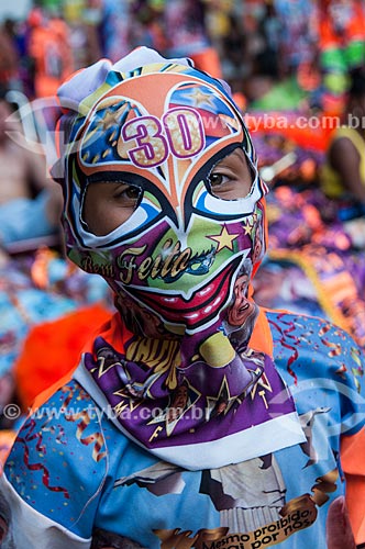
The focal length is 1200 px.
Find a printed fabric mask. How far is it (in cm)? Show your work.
Pixel: (170, 259)
Opposite edges: (134, 52), (213, 463)
Apparent size = √((213 - 134)² + (463 - 52)²) = 419 px
Physical size ≈ 38.0 cm
Distance = focal length × physical size / apparent size = 1200 × 38.0 / 419 = 108.8 cm
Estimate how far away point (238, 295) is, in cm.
108.0
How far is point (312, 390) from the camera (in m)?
1.162
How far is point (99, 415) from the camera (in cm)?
112.7
